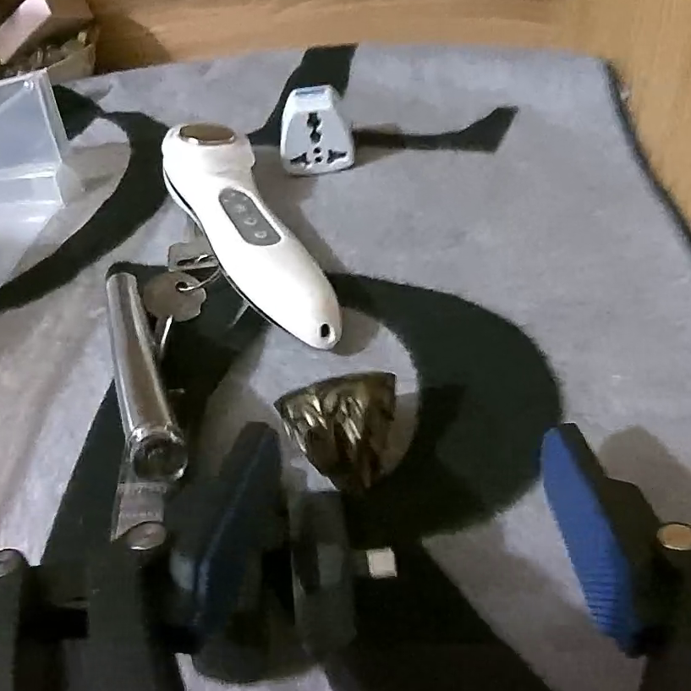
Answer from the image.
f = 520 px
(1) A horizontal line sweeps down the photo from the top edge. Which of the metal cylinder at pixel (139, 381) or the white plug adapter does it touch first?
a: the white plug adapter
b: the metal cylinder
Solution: a
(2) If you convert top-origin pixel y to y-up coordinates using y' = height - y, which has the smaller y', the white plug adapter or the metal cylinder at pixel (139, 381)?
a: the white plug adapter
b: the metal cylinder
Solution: b
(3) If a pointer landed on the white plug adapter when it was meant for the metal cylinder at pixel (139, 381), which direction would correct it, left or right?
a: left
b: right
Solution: a
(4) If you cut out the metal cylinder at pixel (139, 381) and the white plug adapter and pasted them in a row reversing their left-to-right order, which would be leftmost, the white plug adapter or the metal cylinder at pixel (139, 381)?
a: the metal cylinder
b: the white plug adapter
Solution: b
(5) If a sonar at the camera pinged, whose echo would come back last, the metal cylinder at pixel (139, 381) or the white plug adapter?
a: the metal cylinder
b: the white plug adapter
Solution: b
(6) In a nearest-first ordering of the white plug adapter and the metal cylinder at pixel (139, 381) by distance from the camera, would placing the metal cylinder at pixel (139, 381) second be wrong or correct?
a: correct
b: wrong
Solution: b
